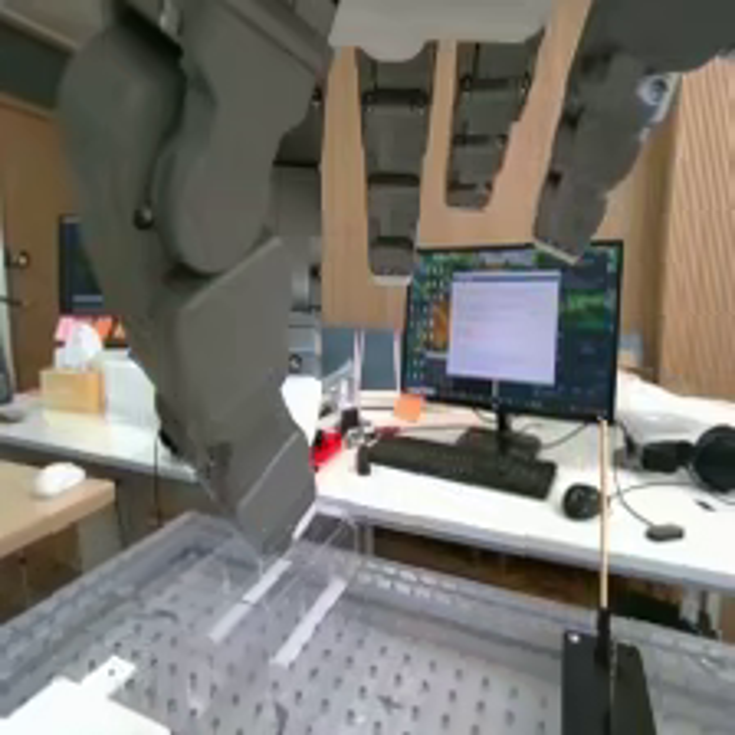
> What is the distance between the camera and the monitor located at (513, 326)? (Unit: cm)
113.1 centimetres
> length the monitor located at (513, 326) please
(Unit: cm)
52.3 centimetres
